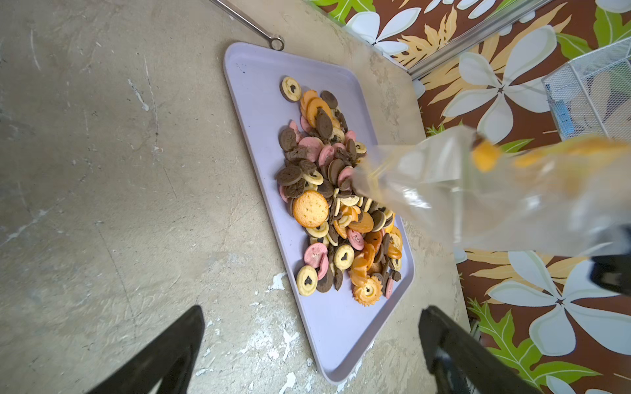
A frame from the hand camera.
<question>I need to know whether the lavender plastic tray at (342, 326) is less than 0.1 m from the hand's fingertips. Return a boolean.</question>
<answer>False</answer>
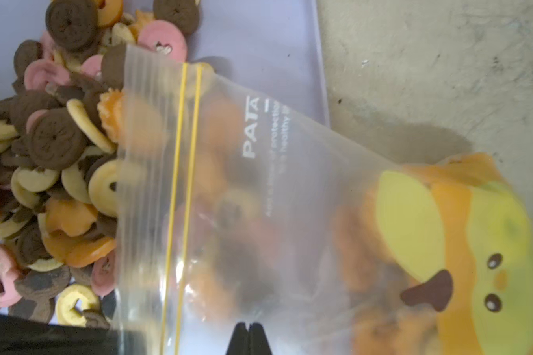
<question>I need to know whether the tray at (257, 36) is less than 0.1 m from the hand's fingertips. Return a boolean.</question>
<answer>False</answer>
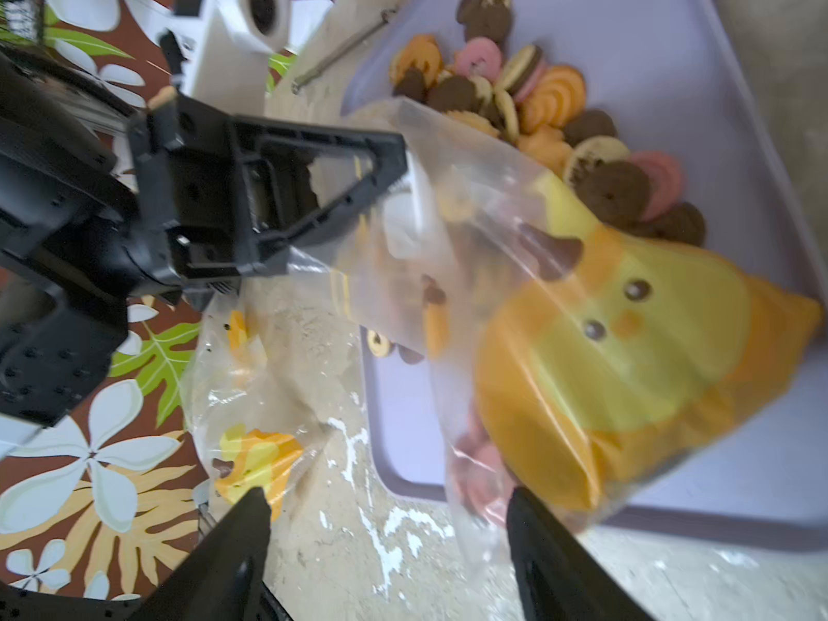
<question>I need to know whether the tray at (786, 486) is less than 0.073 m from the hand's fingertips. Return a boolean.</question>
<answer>False</answer>
